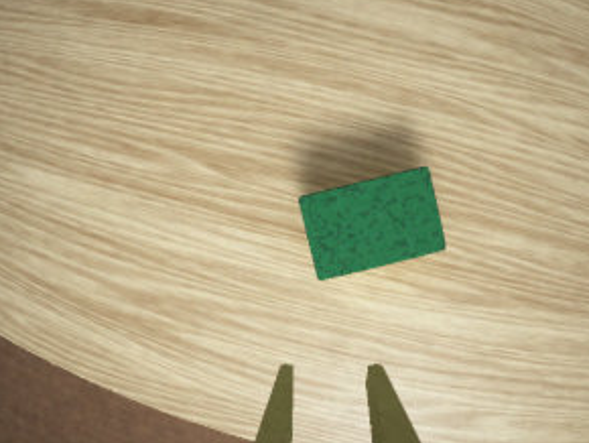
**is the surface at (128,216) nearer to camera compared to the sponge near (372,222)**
no

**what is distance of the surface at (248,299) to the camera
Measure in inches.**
13.5 inches

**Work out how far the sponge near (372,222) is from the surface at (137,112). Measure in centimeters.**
21.4 centimeters

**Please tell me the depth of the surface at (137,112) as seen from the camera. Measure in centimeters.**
34.0 centimeters

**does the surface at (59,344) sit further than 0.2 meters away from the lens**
yes

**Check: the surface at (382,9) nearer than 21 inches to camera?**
yes

